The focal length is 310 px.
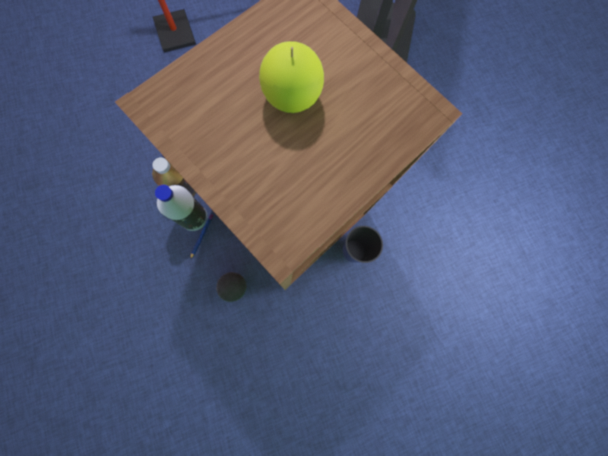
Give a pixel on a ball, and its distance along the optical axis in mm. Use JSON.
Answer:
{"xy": [231, 286], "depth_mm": 670}

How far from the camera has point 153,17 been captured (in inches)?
34.04

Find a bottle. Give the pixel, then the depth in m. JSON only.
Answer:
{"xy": [181, 207], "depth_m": 0.619}

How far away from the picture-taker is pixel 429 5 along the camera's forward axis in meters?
0.938

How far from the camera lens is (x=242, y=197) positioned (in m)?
0.326

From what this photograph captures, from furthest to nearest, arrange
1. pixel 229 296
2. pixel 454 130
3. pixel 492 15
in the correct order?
pixel 492 15 > pixel 454 130 > pixel 229 296

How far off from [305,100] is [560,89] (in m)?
0.984

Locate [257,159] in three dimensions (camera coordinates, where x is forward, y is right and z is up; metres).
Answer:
(0.336, -0.051, 0.075)

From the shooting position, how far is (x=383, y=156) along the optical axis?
343 millimetres

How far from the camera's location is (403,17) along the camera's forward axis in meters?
0.554

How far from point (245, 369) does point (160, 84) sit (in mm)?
596

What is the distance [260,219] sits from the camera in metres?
0.322

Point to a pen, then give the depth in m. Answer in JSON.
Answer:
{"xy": [201, 235], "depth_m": 0.748}

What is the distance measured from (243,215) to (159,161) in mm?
415

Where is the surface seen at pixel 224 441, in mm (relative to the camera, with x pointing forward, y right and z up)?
(665, -171, -461)

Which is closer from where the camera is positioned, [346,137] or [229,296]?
[346,137]

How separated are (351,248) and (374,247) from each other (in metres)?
0.075

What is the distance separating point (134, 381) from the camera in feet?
2.236

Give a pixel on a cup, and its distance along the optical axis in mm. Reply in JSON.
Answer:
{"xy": [362, 245], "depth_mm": 765}

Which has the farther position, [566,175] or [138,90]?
[566,175]

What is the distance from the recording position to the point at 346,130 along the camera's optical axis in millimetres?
348
